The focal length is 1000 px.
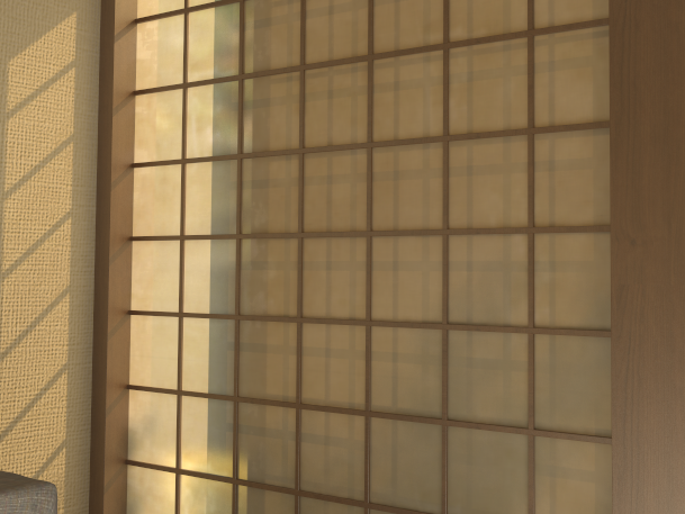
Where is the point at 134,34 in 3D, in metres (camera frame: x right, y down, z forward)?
(-0.71, -0.77, 3.44)

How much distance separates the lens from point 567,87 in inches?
95.3

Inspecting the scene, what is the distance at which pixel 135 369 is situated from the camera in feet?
11.2

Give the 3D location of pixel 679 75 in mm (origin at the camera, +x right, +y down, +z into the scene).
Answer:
(743, -398, 2147)

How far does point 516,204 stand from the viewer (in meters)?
2.51

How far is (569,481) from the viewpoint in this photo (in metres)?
2.41

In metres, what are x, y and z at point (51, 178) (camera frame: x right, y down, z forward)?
(-0.94, -0.26, 3.28)

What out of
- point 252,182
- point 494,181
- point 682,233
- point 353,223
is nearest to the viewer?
point 682,233

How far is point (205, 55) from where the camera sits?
323 centimetres

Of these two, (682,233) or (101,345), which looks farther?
(101,345)

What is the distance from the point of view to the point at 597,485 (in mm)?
2360

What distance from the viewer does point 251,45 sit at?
310 centimetres

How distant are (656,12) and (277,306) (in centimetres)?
141

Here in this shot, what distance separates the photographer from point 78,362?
11.0ft

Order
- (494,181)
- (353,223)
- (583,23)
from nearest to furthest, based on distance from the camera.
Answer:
(583,23) < (494,181) < (353,223)

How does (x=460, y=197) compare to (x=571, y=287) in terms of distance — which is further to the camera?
(x=460, y=197)

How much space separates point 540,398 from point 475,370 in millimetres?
196

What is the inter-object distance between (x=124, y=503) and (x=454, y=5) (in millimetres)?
1981

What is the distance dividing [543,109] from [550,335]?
563 millimetres

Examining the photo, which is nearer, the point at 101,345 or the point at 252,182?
the point at 252,182

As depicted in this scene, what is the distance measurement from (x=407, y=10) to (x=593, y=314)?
988 mm

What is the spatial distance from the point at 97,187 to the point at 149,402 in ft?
2.43

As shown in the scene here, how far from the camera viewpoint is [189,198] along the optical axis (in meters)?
3.26
